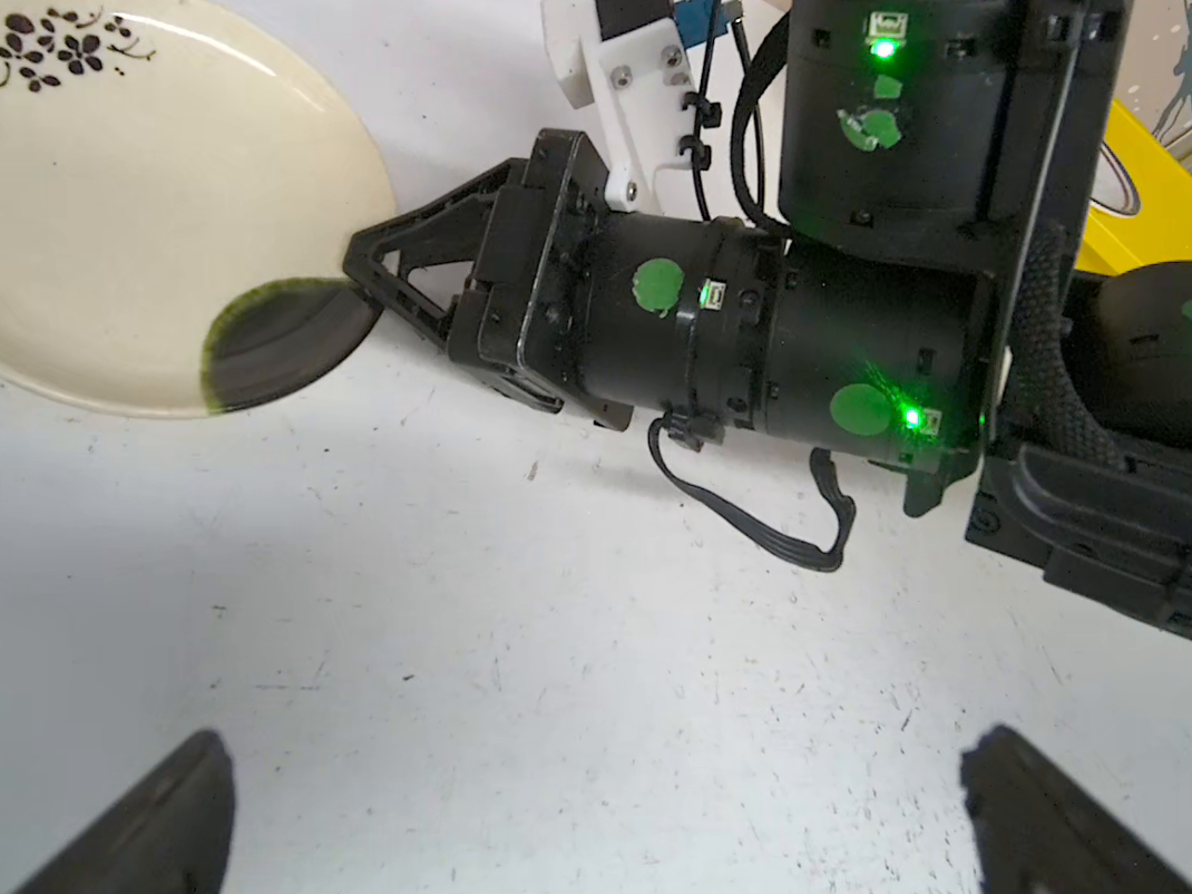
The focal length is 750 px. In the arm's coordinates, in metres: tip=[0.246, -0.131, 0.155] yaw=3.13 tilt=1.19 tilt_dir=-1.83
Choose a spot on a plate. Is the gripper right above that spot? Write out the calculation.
Plate: pixel (115, 177)
Spot straight below the gripper: (313, 856)
Offset right in the image ≈ -0.106 m
Offset up in the image ≈ 0.179 m
Image right, in the arm's axes = (cos(yaw), sin(yaw)) = (cos(3.13), sin(3.13)) = (-1.000, 0.012)
Image up, in the arm's axes = (-sin(yaw), cos(yaw)) = (-0.012, -1.000)
Move = offset right · image right + offset up · image up = -0.106 · (-1.000, 0.012) + 0.179 · (-0.012, -1.000) = (0.104, -0.180) m
Target = tip + move = (0.246, -0.131) + (0.104, -0.180) = (0.350, -0.311) m
Length of the move = √(0.104² + (-0.180)²) = 0.208 m
Lined up (within 0.02 m)? 0.208 ≥ 0.02, so no
